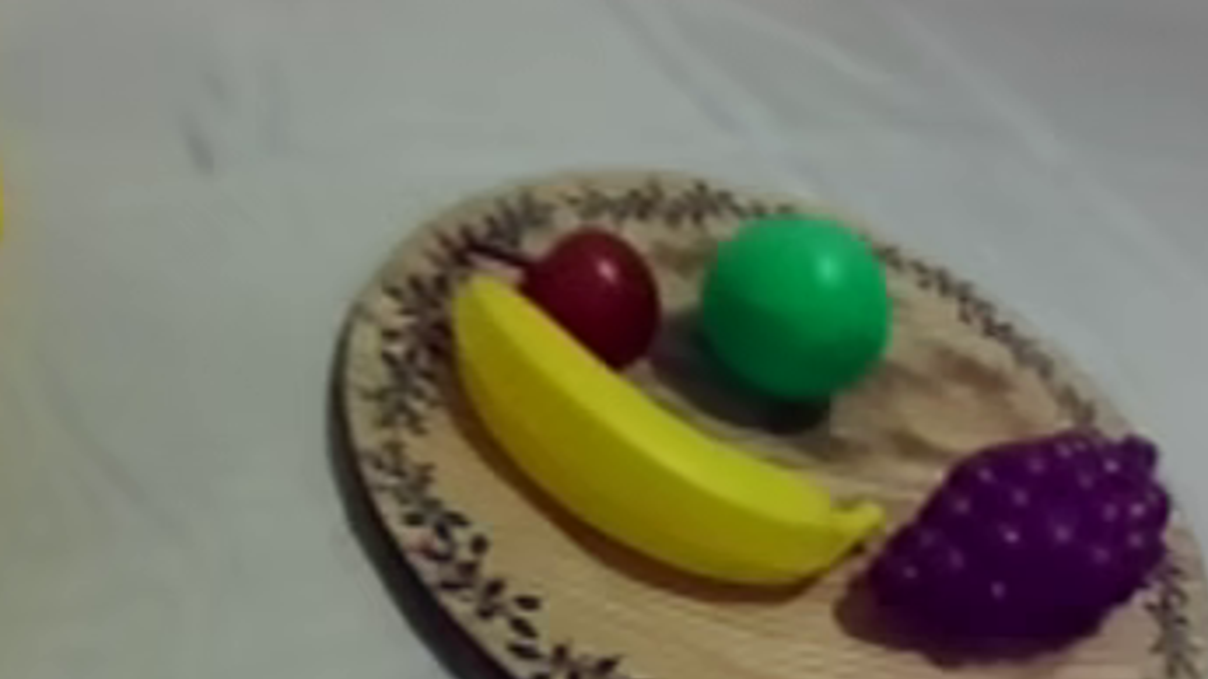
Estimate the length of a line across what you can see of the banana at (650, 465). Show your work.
Actual span: about 13.3 cm
Opposite edges: (455, 348), (824, 570)
Span in the image = sqrt((824 - 455)^2 + (570 - 348)^2) = 431 px
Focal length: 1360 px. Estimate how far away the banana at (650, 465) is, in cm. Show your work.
Distance = focal length * actual span / span in the image = 1360 * 13.3 / 431 = 42.0 cm
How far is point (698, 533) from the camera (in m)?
0.391
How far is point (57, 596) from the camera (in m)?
0.354
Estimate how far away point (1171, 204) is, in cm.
72.4
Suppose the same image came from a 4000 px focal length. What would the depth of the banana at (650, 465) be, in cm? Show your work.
Distance = focal length * actual span / span in the image = 4000 * 13.3 / 431 = 123.4 cm
